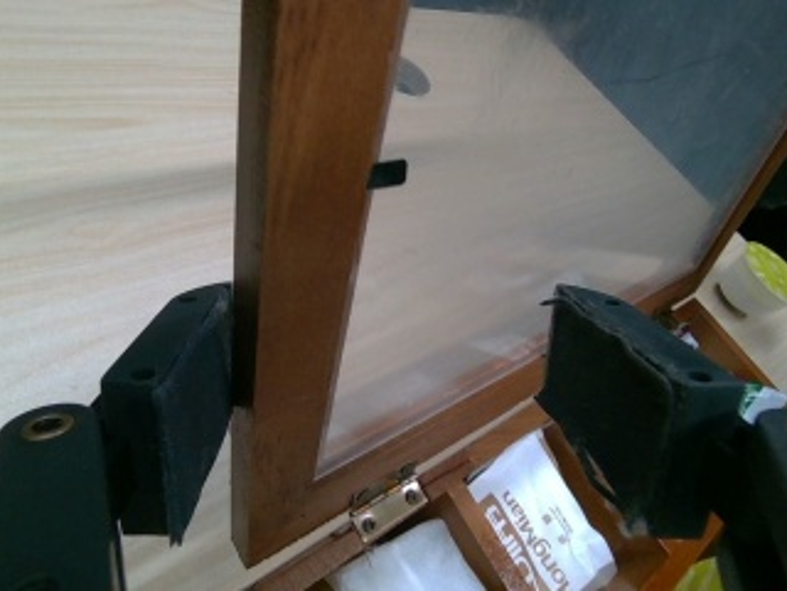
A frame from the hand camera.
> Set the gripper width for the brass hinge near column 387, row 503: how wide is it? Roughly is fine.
About 12 mm.
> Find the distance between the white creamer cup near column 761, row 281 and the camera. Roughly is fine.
About 356 mm.
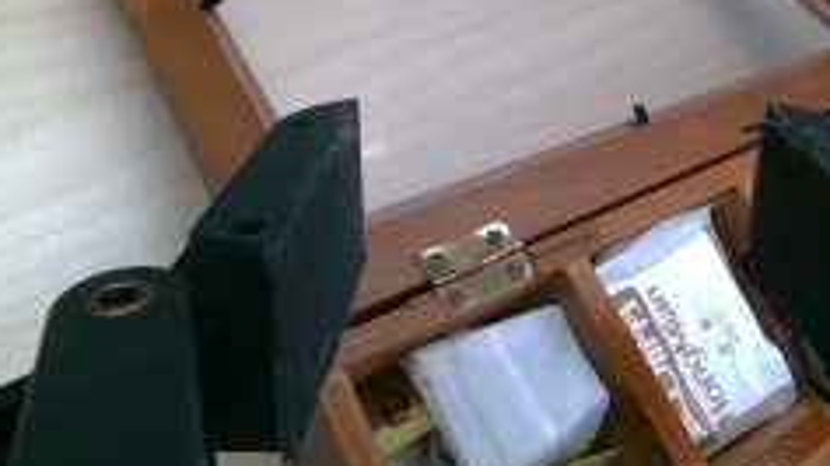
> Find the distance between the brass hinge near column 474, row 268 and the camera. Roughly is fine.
About 168 mm.
